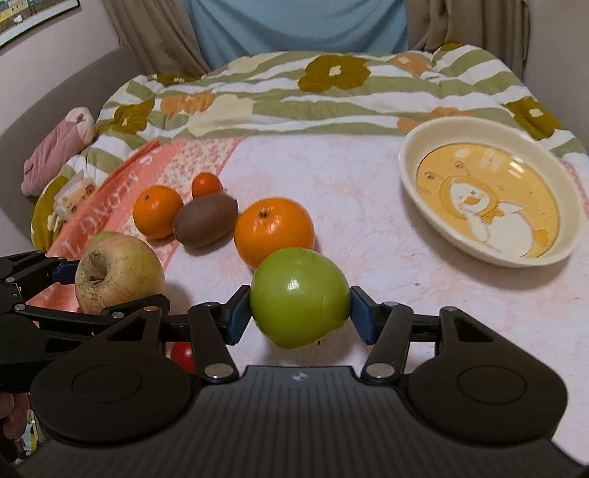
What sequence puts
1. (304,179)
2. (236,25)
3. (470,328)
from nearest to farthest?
(470,328) → (304,179) → (236,25)

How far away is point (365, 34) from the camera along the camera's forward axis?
1.135 m

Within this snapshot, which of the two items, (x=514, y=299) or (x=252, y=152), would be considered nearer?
(x=514, y=299)

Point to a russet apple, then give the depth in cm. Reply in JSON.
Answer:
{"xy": [119, 272], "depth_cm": 14.6}

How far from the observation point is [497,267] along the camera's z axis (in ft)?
0.581

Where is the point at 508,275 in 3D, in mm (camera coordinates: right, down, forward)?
(168, 38, 170)

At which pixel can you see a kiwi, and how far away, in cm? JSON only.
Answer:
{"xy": [205, 224], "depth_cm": 23.1}

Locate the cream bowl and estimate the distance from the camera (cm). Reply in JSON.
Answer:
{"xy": [416, 173], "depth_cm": 24.7}

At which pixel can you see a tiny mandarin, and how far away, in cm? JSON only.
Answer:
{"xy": [207, 185], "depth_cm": 26.5}

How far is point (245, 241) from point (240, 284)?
0.140 ft

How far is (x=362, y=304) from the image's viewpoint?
0.111 m

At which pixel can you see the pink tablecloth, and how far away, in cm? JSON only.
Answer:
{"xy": [361, 206], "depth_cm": 24.6}

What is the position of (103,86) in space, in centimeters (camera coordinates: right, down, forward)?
(-98.9, -71.5, 99.4)

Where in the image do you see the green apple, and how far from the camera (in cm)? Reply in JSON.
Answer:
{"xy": [300, 298], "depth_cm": 11.5}

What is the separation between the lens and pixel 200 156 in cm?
36.1

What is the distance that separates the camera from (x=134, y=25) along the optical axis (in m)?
1.024

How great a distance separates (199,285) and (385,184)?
0.197 meters

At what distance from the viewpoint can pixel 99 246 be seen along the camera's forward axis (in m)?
0.155

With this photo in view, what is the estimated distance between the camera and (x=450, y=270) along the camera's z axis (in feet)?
0.616

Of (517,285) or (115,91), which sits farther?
(115,91)

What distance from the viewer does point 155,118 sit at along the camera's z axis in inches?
35.23

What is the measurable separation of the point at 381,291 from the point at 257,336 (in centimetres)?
9.6

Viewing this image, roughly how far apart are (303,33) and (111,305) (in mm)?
1508
